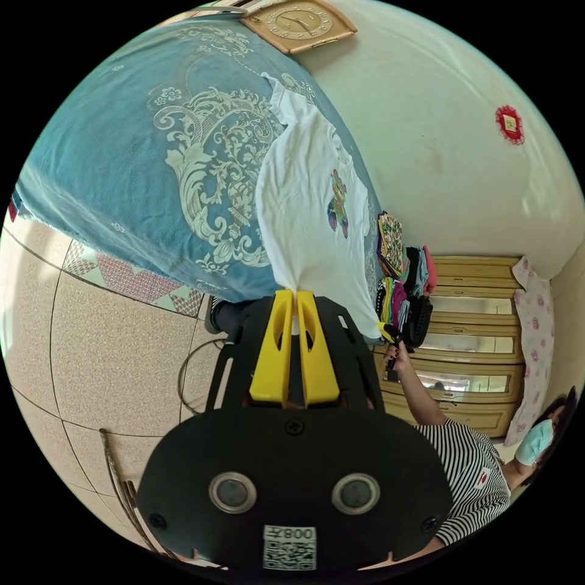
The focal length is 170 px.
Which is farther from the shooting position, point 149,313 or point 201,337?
point 201,337

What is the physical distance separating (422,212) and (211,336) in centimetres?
216.5

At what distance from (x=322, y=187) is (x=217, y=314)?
73.1 cm

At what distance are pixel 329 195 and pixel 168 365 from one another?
3.741ft

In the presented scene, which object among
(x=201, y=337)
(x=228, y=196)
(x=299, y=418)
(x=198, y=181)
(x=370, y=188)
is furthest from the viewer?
(x=370, y=188)

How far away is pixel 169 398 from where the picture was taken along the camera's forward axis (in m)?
0.73

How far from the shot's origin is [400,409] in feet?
5.45

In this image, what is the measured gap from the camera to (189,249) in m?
0.27

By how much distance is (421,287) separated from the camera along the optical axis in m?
1.54

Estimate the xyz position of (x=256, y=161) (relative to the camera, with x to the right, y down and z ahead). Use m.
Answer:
(-0.088, -0.323, 0.326)

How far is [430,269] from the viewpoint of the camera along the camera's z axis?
1.47 meters

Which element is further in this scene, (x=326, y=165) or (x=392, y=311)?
(x=392, y=311)

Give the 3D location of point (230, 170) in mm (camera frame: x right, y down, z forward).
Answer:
(-128, -258, 278)

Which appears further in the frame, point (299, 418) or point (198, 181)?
point (198, 181)

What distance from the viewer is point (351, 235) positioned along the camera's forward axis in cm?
78.3

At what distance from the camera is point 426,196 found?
113.1 centimetres

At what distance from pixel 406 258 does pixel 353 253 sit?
120.0 centimetres

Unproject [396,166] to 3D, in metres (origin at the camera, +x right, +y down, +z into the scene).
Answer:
(0.822, -1.056, 0.987)

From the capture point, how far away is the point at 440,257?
5.935ft

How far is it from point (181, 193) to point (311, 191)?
409mm

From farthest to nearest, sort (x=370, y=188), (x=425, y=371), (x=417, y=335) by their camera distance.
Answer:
(x=425, y=371), (x=417, y=335), (x=370, y=188)

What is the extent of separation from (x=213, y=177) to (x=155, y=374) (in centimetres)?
96.0

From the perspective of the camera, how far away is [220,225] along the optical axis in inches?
11.09
